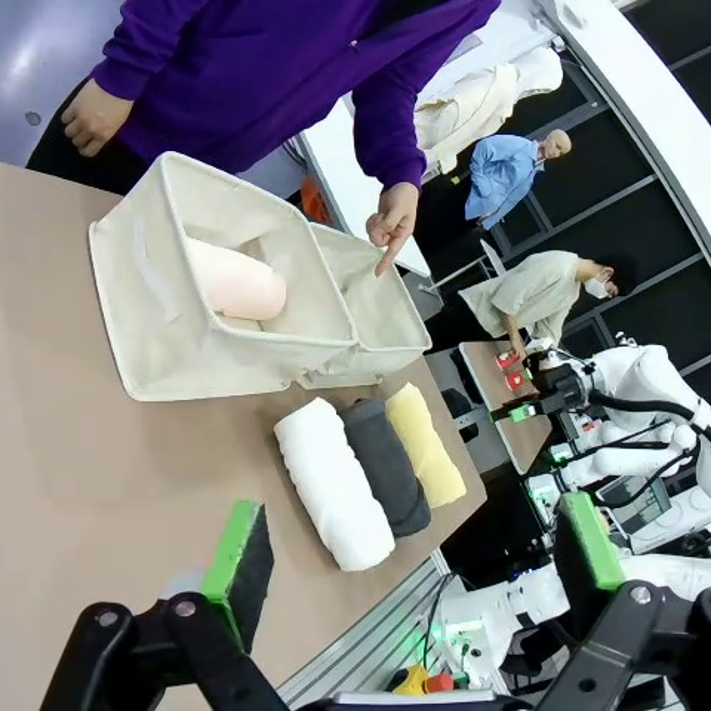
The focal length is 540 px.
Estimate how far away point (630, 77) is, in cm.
385.4
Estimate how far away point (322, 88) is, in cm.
67.0
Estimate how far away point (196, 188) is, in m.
0.56
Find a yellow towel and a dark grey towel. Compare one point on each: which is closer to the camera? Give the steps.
Yellow towel: pixel (405, 408), depth ≈ 91.9 cm
Dark grey towel: pixel (372, 437), depth ≈ 75.6 cm
Depths: 75.6 < 91.9
Closer: dark grey towel
